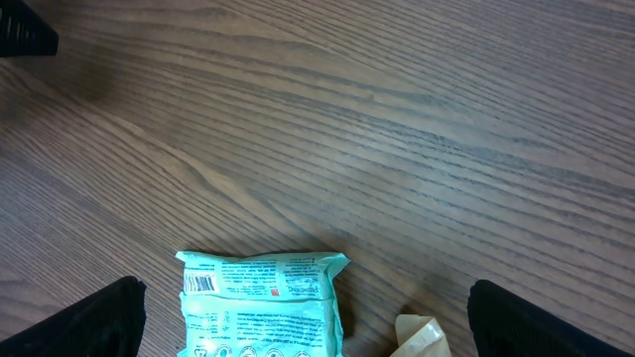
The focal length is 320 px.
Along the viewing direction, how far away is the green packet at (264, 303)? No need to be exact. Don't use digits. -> eight inches
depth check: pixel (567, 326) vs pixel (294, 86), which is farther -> pixel (294, 86)
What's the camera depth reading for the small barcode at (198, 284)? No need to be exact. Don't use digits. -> nine inches
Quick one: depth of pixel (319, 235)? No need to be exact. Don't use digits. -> nine inches
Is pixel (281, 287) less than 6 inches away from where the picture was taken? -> nope
